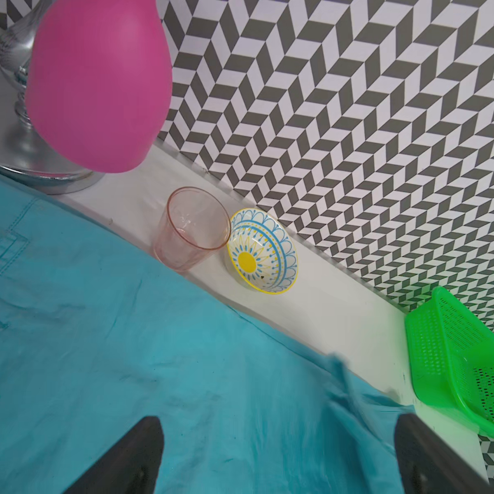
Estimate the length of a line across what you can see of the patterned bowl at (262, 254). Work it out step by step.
True size ≈ 10.4 cm
Opposite edges: (238, 274), (284, 229)
Apparent size = √((284 - 238)² + (274 - 229)²) = 64 px
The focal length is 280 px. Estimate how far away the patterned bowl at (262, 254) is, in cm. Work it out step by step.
Distance = focal length × true size / apparent size = 280 × 10.4 / 64 = 45.5 cm
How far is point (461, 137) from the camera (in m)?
0.379
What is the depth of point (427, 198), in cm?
46.1
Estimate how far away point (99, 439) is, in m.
0.251
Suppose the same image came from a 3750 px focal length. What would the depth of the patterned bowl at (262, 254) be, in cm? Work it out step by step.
Distance = focal length × true size / apparent size = 3750 × 10.4 / 64 = 609.4 cm
